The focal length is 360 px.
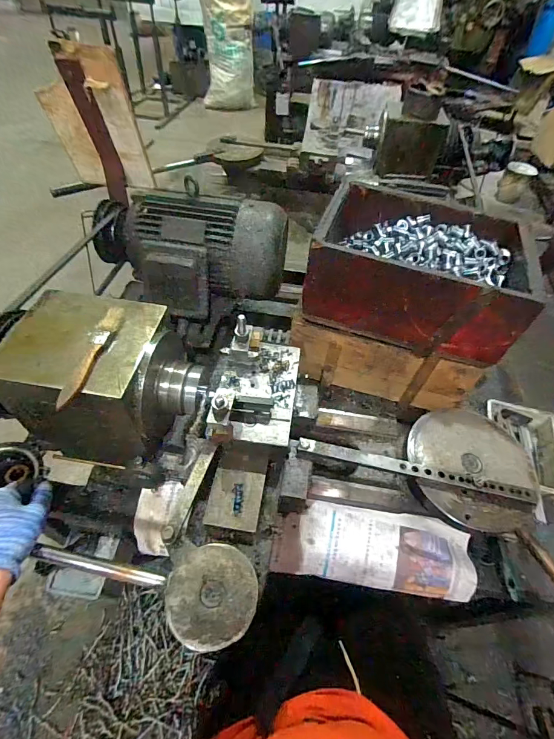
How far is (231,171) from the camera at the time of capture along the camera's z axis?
3.972 ft

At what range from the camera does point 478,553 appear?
58.8 cm

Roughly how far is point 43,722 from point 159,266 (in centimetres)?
120.8

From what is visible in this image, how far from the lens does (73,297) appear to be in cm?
50.5

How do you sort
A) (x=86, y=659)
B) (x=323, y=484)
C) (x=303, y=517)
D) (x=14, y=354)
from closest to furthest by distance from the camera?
(x=14, y=354)
(x=323, y=484)
(x=303, y=517)
(x=86, y=659)

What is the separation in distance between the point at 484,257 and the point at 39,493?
0.778 m

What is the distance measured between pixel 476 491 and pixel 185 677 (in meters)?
0.920

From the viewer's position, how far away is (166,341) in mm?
724

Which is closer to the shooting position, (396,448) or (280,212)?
(396,448)

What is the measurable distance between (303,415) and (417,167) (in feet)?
3.140

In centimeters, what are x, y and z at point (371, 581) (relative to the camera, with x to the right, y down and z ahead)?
(14.6, 32.8, 56.5)

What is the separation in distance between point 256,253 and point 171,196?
201mm

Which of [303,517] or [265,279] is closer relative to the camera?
[303,517]

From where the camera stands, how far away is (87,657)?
1037 millimetres

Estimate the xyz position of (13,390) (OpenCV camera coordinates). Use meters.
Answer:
(-0.339, 0.028, 0.469)

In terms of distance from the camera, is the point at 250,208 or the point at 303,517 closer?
the point at 303,517

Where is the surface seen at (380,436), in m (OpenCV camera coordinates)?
(0.172, 0.111, 0.603)

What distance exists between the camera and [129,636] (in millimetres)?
1035

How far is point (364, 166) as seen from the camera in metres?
1.269

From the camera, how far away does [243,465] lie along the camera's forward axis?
0.507 m

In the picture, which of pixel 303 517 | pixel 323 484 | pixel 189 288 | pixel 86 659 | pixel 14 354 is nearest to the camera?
pixel 14 354

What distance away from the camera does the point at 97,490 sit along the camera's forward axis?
62.9cm

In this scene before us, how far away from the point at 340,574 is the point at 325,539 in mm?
57
